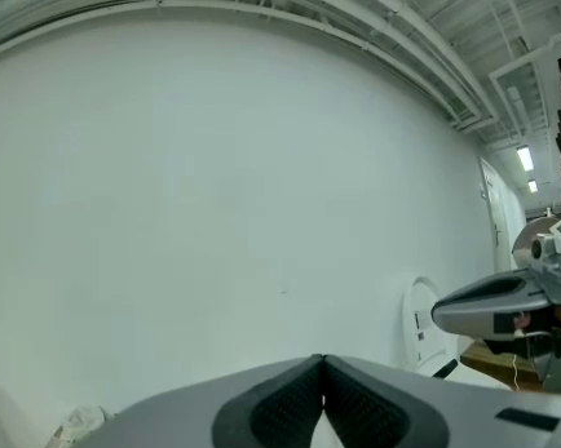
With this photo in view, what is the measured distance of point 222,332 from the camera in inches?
22.74

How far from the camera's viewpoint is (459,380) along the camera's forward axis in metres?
0.51

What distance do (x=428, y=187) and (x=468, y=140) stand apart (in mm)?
1852

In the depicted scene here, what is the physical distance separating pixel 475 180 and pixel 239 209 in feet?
8.65

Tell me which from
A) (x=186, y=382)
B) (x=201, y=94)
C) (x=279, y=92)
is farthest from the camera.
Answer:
(x=279, y=92)

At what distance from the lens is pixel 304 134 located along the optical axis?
0.87m

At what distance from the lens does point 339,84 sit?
41.54 inches

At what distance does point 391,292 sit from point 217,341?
0.81 meters

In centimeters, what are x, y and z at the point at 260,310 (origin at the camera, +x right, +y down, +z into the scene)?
(-7.6, 29.6, 63.3)

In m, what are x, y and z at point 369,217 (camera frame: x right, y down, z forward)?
(0.425, -0.041, 0.885)

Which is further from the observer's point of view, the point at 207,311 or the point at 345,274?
the point at 345,274

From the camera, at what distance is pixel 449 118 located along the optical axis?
1647mm

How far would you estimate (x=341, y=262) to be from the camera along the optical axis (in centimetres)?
77.7

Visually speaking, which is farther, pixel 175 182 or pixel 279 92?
pixel 279 92

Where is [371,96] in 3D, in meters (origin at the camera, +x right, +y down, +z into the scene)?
(0.573, -0.897, 1.146)

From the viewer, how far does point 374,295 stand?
2.602ft

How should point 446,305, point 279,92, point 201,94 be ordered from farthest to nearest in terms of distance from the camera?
1. point 279,92
2. point 201,94
3. point 446,305

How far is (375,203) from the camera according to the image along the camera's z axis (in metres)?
0.92

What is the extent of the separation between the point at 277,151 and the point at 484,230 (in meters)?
2.39

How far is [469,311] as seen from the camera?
9.3 cm

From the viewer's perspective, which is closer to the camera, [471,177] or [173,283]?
[173,283]

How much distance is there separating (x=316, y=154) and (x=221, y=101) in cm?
46.1

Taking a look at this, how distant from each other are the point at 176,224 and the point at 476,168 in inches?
122.69
